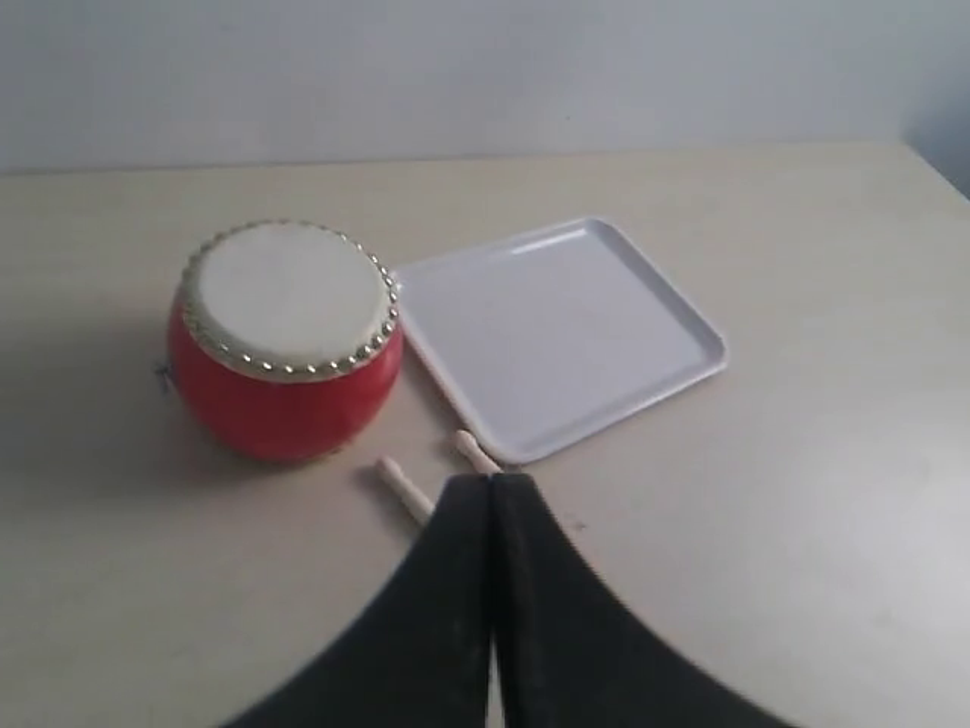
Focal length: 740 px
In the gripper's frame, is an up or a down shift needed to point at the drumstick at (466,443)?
down
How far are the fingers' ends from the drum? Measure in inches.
12.1 in
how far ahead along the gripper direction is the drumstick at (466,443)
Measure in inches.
13.7 in
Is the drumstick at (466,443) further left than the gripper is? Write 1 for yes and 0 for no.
1
